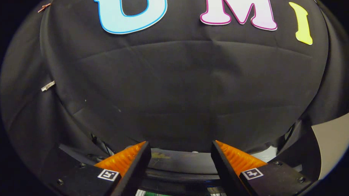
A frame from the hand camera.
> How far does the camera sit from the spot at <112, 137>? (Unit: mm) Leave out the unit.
817
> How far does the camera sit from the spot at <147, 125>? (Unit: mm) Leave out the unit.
674
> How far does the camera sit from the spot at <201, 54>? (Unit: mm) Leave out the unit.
431
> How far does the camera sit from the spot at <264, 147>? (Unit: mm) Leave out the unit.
879
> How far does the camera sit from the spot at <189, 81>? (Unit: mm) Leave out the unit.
500
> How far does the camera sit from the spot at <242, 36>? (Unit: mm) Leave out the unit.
369
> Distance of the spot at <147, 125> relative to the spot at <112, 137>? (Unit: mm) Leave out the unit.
383
